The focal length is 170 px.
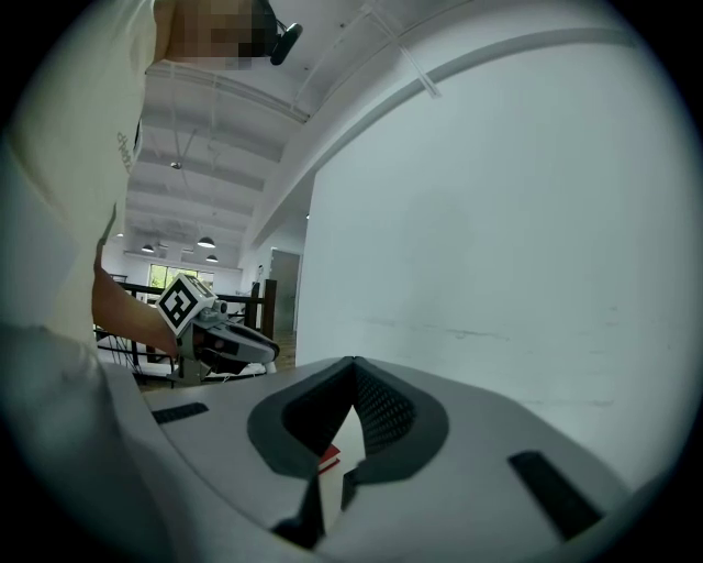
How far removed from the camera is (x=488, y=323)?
317 millimetres

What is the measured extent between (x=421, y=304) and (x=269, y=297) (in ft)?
6.339

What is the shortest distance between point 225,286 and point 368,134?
6052 mm

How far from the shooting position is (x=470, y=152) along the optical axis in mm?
364

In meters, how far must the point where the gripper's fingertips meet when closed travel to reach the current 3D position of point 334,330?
0.663

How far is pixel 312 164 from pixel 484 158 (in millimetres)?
1184

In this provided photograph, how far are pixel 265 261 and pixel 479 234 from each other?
177.09 inches

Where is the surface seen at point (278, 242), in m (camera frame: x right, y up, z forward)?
(-1.966, 1.014, 4.166)

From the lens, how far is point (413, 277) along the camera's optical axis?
48.6 cm

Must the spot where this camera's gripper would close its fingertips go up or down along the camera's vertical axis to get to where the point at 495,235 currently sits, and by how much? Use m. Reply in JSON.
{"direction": "up", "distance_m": 0.161}

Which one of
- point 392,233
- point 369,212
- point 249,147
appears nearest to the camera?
point 392,233

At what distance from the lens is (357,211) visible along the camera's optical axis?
2.386 ft

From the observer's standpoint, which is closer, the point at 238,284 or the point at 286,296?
the point at 286,296

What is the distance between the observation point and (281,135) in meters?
2.116

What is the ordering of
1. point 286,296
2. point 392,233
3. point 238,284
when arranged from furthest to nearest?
point 238,284, point 286,296, point 392,233

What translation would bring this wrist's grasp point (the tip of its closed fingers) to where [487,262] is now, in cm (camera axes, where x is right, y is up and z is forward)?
(33.1, 9.7, 22.9)

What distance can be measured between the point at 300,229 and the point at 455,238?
434.0 cm

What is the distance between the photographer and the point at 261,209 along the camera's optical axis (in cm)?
277.3

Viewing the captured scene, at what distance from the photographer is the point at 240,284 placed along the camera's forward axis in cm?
496.8

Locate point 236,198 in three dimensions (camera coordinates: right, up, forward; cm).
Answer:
(-312.9, 222.3, 371.2)

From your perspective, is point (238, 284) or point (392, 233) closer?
point (392, 233)

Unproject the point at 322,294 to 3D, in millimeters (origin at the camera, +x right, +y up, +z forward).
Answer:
(-156, -71, 857)

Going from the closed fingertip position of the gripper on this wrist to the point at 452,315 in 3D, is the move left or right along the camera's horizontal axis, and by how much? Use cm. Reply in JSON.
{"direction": "right", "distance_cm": 26.3}

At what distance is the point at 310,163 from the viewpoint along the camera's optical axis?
3.860 ft

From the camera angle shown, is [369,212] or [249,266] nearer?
[369,212]

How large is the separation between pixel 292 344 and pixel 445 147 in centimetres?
357.0

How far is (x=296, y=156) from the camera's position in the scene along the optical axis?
1.649m
